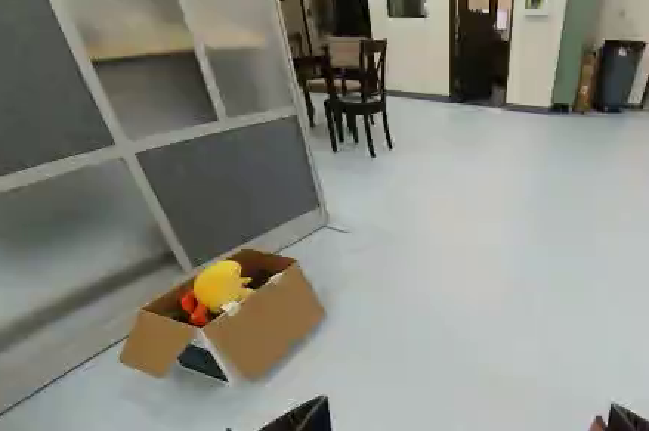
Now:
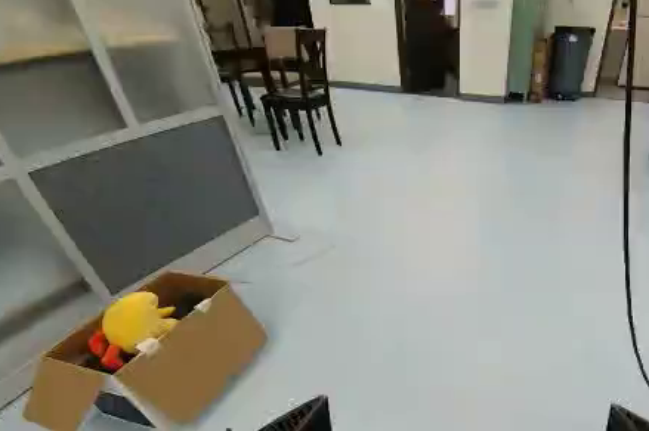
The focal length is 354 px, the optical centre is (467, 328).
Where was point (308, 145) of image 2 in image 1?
[362, 148]
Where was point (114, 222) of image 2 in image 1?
[201, 203]
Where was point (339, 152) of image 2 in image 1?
[391, 155]
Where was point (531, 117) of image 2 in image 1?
[576, 127]
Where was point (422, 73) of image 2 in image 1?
[470, 83]
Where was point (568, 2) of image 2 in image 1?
[619, 16]
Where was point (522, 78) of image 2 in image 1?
[569, 90]
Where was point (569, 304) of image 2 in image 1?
[605, 304]
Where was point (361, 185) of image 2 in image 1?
[409, 185]
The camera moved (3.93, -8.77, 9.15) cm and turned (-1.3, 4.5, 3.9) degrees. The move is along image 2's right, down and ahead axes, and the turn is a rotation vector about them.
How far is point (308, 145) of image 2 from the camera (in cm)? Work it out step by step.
Match in image 1: (362, 148)
Lens distortion: small
Corrected for the turn = (362, 148) rotated by (1.3, -4.5, -3.9) degrees = (317, 141)
Shift in x = 317 - 308 = 9 px, too small to triangulate
Estimated depth ~ 358.5 cm
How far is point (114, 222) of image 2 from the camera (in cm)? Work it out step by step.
Match in image 1: (201, 203)
Lens distortion: too large to triangulate
Estimated depth ~ 131.1 cm
